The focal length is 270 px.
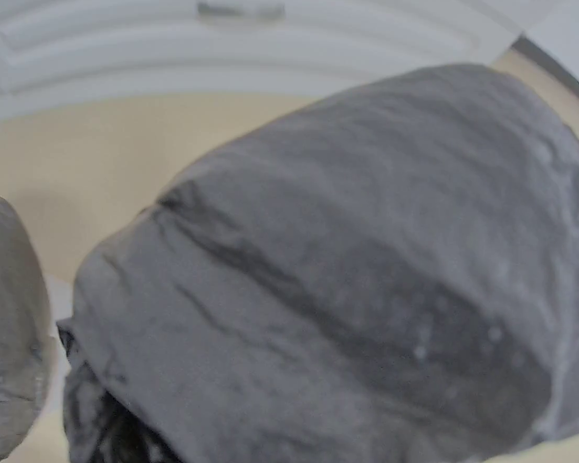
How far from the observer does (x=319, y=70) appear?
42.1cm

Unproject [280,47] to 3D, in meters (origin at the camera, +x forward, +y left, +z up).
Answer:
(0.369, 0.011, 0.273)

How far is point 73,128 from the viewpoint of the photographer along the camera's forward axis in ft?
1.24

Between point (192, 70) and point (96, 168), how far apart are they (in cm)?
21.5

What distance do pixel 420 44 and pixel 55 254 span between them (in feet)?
2.08

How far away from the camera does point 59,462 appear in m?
0.23

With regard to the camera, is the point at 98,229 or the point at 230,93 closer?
the point at 98,229

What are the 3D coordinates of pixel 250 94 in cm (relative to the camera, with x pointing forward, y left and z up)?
(45.9, 6.7, 24.2)

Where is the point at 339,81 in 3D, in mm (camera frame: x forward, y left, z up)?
(445, -86, 261)

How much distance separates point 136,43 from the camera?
31.3 centimetres

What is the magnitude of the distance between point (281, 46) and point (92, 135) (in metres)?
0.33

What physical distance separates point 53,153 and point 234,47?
33.8cm

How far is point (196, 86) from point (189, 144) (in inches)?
4.30

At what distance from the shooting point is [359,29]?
13.44 inches

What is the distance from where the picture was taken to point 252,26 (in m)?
0.33

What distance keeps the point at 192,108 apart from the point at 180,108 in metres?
0.02

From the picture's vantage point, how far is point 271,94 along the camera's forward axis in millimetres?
468

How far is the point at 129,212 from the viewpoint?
367 millimetres

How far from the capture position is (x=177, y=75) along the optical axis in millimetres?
395
